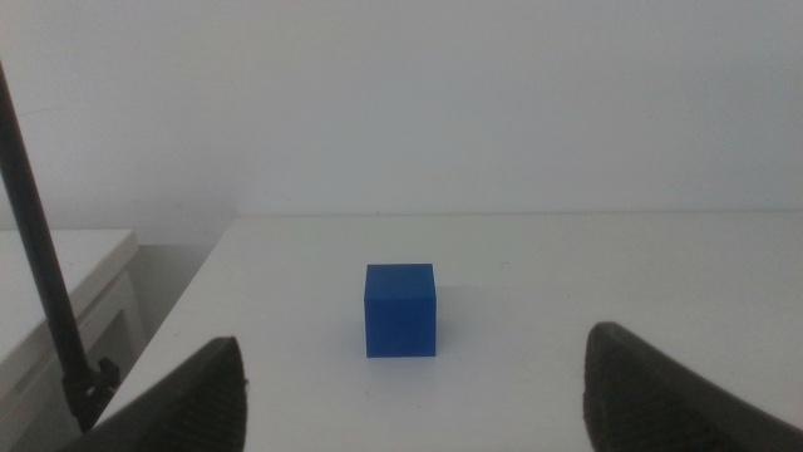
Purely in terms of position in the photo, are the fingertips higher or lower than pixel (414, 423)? Higher.
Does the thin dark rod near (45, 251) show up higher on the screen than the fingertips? Yes.
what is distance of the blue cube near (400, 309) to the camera 40.2 cm.
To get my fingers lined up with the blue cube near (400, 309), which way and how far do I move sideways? 0.4 cm left.
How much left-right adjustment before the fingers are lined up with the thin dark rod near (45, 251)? 27.0 cm left.
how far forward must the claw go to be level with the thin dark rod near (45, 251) 29.3 cm.
